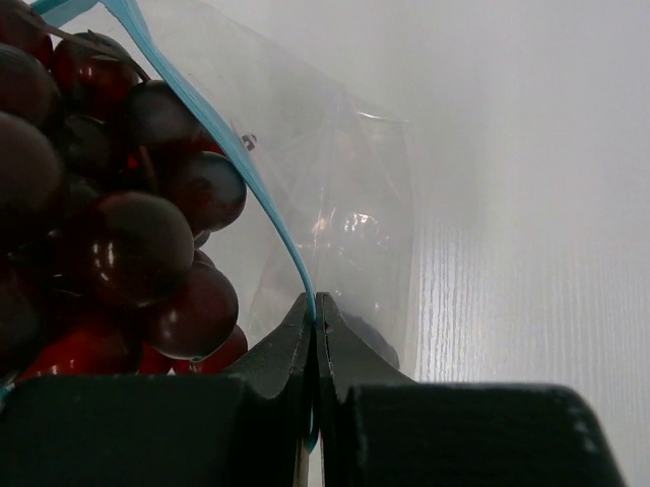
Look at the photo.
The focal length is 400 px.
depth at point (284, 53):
24 cm
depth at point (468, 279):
23 cm
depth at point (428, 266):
23 cm
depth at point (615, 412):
23 cm
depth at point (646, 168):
23 cm
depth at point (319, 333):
10 cm
